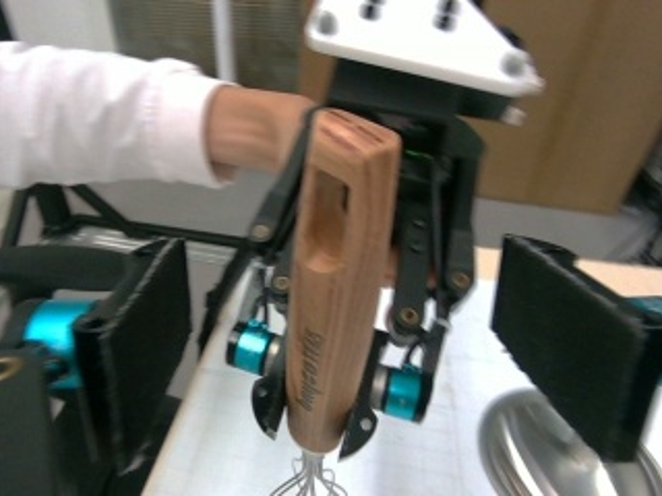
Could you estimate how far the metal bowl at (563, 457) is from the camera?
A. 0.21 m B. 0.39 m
B
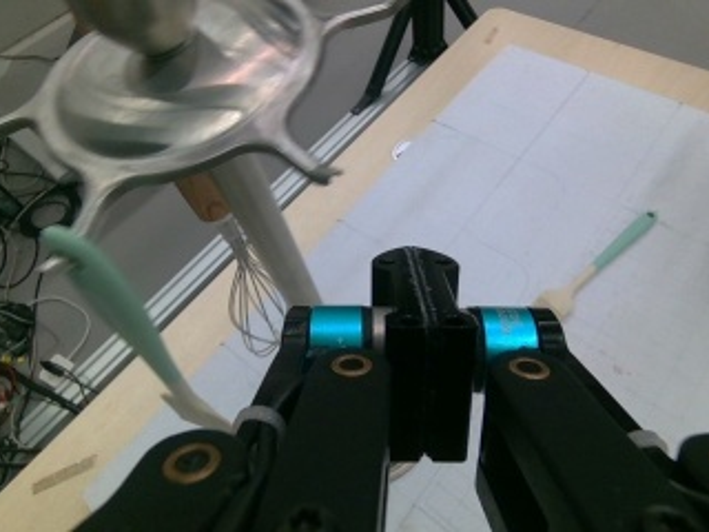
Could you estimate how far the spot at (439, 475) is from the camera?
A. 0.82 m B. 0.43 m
B
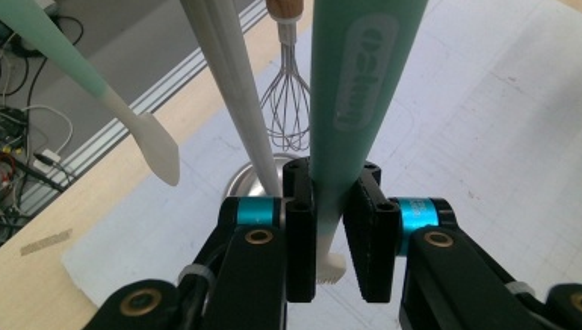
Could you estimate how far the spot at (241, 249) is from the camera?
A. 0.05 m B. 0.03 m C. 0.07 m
C
